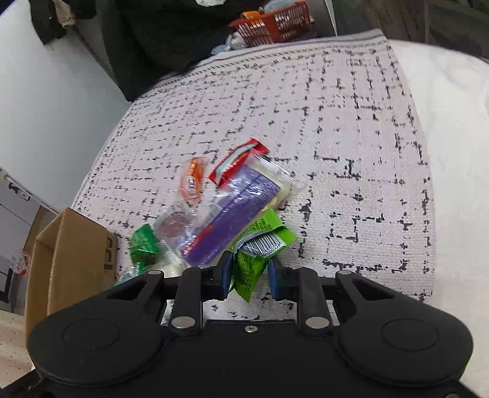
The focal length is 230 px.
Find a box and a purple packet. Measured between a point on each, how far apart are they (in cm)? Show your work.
Box: at (73, 254), depth ≈ 21.5 cm
Purple packet: at (252, 191), depth ≈ 19.5 cm
Difference in the image plane ≈ 23.4 cm
Depth difference = 21.5 - 19.5 = 2.0 cm
Straight-line distance = sqrt(difference in the image plane^2 + depth difference^2) = sqrt(23.4^2 + 2.0^2) = 23.5 cm
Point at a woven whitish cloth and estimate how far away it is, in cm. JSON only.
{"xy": [330, 107], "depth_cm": 24.6}
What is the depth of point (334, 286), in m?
0.09
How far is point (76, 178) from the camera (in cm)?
112.5
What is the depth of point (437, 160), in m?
0.17
